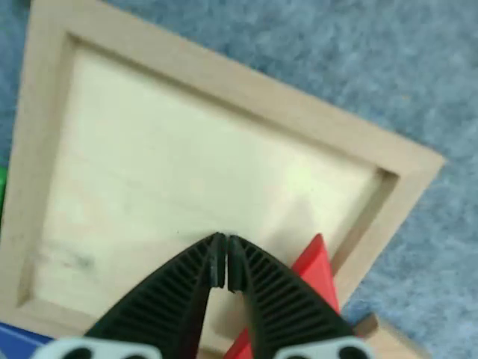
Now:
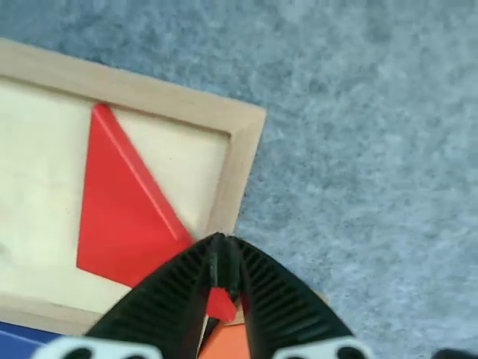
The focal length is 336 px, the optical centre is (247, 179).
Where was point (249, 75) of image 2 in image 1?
[426, 111]
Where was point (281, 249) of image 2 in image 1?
[396, 299]
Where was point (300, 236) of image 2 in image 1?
[422, 288]
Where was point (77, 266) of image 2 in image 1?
hidden
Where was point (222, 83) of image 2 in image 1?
[392, 115]
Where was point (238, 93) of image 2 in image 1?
[408, 129]
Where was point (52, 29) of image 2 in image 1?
[222, 26]
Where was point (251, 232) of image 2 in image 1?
[372, 279]
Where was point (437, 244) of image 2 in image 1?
out of view
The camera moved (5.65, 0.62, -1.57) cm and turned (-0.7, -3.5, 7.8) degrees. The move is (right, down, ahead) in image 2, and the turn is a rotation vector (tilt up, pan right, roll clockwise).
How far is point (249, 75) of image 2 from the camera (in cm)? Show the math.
Match in image 1: (426, 111)
Lens distortion: small
With the camera's turn undone = (426, 111) rotated by (0.7, 3.5, -7.8) degrees = (442, 78)
Shift in x = 442 - 249 = 193 px
Pixels from centre = 442 - 247 = 195 px
Depth = (focal length * move right - pixels from centre * move ahead) / shift = (336 * 5.65 - 195 * (-1.57)) / 193 = (1898.4 - (-306.15)) / 193 = 2204.55 / 193 = 11.4 cm
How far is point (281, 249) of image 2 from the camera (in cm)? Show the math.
Match in image 1: (396, 299)
Lens distortion: small
With the camera's turn undone = (396, 299) rotated by (0.7, 3.5, -7.8) degrees = (436, 275)
Shift in x = 436 - 281 = 155 px
Pixels from centre = 436 - 247 = 189 px
Depth = (focal length * move right - pixels from centre * move ahead) / shift = (336 * 5.65 - 189 * (-1.57)) / 155 = (1898.4 - (-296.73)) / 155 = 2195.13 / 155 = 14.2 cm
